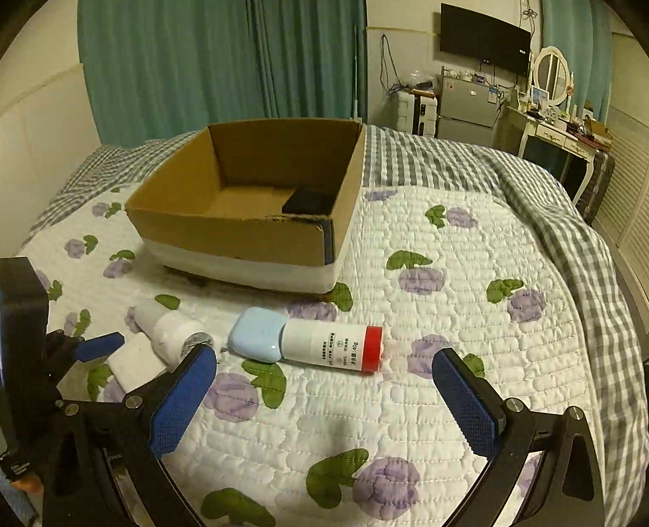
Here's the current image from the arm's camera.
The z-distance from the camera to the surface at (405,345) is 20 cm.
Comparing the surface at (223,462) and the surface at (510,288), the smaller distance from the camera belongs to the surface at (223,462).
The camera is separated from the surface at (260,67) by 174 cm.
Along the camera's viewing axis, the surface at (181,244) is 21 cm out.
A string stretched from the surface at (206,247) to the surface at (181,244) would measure 3 cm.
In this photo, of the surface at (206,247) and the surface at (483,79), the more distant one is the surface at (483,79).
